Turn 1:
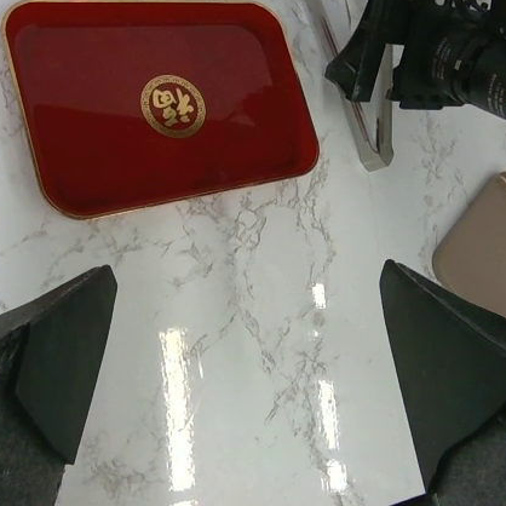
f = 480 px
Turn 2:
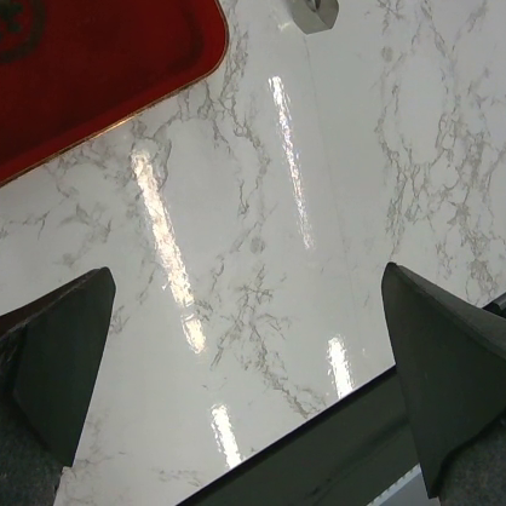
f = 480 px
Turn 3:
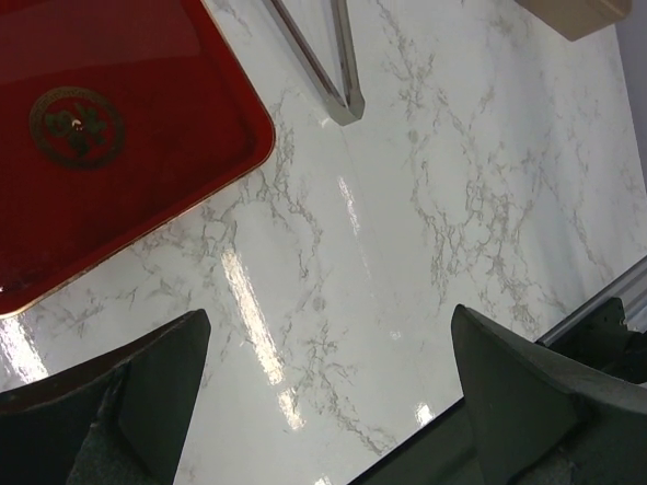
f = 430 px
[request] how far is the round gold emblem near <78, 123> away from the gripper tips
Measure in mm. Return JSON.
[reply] {"estimate_mm": 244}
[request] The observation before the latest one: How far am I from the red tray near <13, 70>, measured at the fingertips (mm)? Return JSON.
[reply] {"estimate_mm": 197}
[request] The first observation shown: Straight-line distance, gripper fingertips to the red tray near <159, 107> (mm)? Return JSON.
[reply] {"estimate_mm": 273}
